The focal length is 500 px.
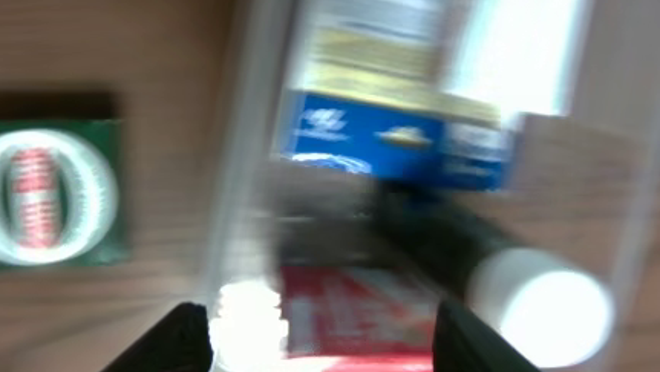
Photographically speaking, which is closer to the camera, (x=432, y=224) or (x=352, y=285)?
(x=432, y=224)

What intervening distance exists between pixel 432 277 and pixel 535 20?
0.380 feet

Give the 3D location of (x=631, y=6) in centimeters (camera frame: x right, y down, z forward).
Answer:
(15.3, -9.1, 25.1)

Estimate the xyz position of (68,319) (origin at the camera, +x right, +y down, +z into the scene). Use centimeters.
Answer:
(-12.4, 6.3, 23.3)

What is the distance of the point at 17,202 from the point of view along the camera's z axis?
7.66 inches

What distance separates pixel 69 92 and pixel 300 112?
10.6cm

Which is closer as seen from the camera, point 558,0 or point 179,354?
point 179,354

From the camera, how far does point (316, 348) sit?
0.174 m

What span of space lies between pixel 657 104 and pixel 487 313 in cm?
18.1

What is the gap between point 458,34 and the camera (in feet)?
0.670

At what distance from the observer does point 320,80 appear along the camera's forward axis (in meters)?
0.198

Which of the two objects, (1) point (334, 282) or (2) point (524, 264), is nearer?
(2) point (524, 264)

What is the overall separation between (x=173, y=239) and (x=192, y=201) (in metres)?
0.020

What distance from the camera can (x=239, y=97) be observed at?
0.227 meters

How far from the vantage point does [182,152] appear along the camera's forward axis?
227mm

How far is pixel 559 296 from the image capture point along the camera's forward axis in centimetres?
15.6

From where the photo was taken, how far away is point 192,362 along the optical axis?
0.085 m

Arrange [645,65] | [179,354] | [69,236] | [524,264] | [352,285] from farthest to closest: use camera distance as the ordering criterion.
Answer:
[645,65] > [352,285] > [69,236] > [524,264] > [179,354]

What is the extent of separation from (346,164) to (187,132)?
7.7 cm

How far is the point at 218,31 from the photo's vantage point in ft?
0.719

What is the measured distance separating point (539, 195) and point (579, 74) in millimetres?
65

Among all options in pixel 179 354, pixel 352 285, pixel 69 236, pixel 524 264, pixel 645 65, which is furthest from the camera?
pixel 645 65

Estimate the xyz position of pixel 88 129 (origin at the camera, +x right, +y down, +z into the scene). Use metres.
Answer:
(-0.098, -0.023, 0.196)
